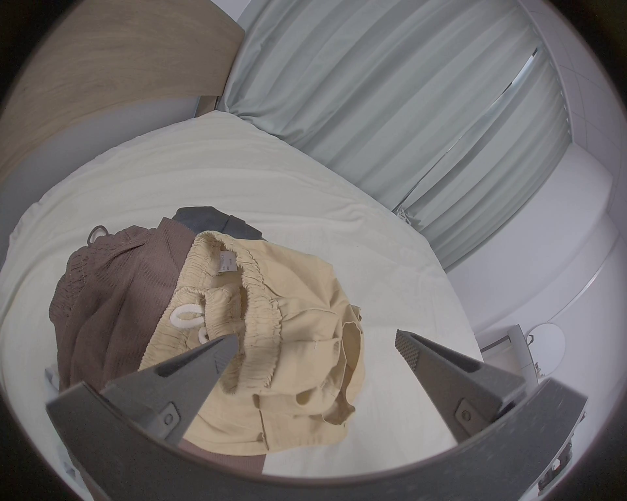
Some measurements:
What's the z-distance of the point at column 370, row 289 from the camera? 0.440 metres
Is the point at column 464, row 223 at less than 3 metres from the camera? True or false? true
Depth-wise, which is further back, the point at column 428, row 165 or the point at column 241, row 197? the point at column 428, row 165
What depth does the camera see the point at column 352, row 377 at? 0.180 metres
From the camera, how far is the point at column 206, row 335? 0.135 metres
